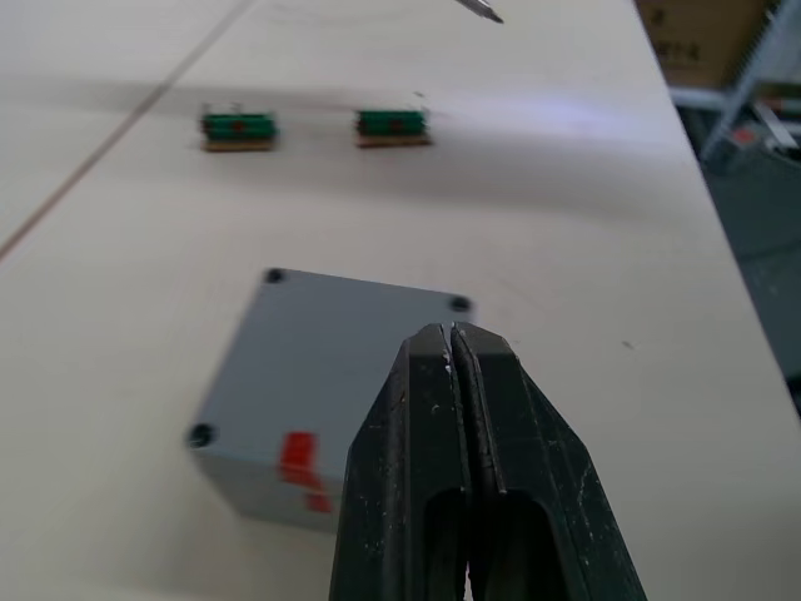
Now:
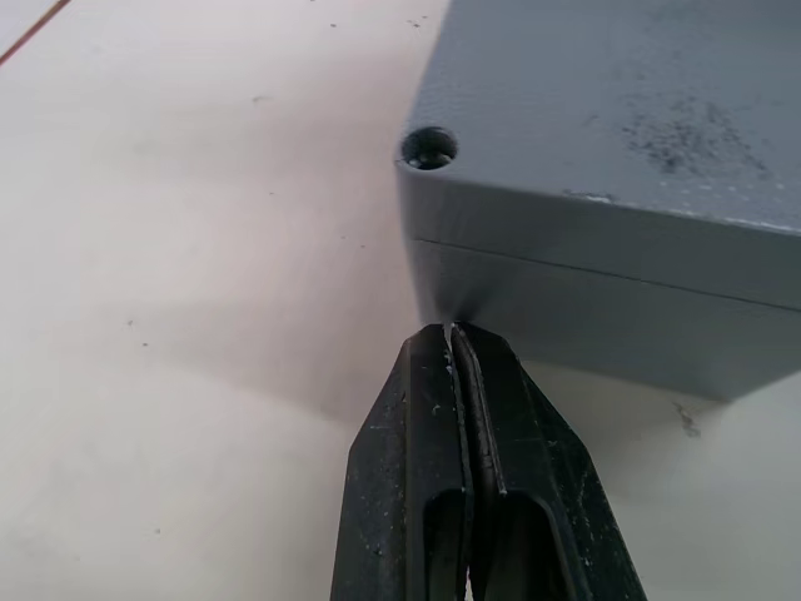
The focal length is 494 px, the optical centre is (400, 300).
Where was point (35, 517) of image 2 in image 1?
out of view
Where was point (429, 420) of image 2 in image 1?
on the gripper
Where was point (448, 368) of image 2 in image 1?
on the gripper
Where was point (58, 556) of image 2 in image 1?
out of view
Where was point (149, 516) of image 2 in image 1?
out of view
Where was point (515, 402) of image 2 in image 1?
on the gripper
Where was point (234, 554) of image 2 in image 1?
out of view
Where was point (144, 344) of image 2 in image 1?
out of view
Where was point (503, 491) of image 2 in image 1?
on the gripper
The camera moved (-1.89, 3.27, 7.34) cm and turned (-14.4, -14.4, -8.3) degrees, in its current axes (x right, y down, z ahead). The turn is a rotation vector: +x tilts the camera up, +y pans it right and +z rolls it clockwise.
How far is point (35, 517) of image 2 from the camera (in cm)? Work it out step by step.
Same point in image 1: out of view, so can't triangulate
Depth by eye ≈ 10.1 cm
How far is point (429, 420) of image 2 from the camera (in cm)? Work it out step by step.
Same point in image 1: it moves with the camera, so can't triangulate
Depth by eye ≈ 6.6 cm
